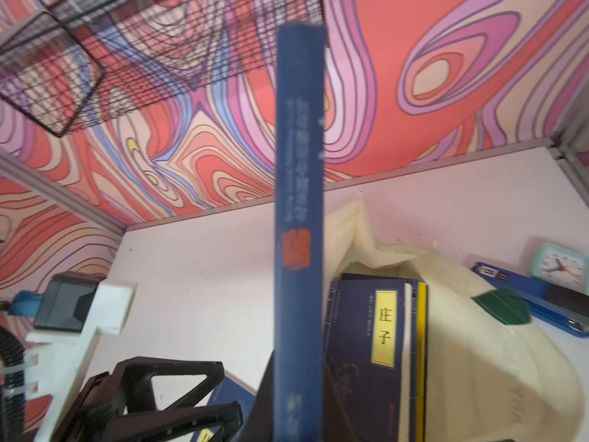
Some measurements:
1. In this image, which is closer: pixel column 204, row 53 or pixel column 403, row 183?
pixel column 204, row 53
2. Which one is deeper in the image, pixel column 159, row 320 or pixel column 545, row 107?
pixel column 159, row 320
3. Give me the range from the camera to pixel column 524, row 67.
41.1 centimetres
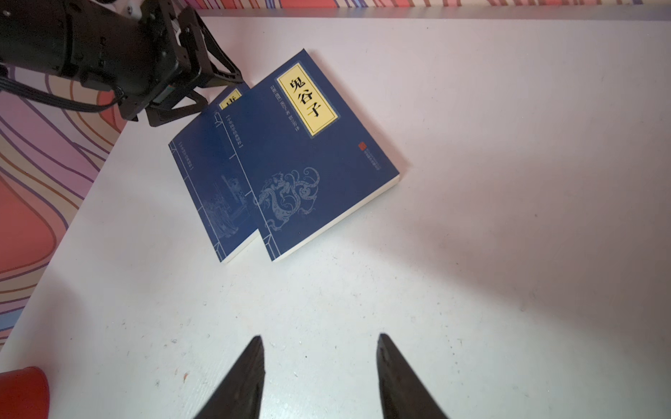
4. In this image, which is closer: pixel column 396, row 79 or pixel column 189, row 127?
pixel column 396, row 79
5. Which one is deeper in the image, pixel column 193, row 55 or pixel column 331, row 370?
pixel column 193, row 55
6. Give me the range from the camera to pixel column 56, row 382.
25.8 centimetres
